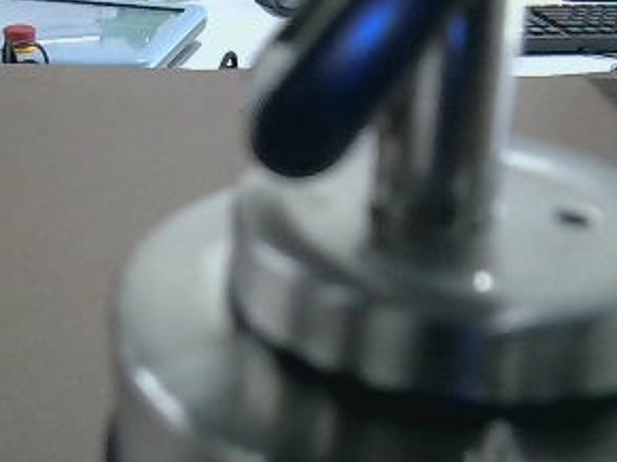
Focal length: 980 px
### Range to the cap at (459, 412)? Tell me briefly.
0.154 m.

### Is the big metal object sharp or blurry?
Blurry

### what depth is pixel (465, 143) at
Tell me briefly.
Estimated at 0.171 m.

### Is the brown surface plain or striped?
Plain

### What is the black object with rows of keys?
It is a computer keyboard.

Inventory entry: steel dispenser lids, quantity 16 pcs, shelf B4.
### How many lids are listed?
16 pcs

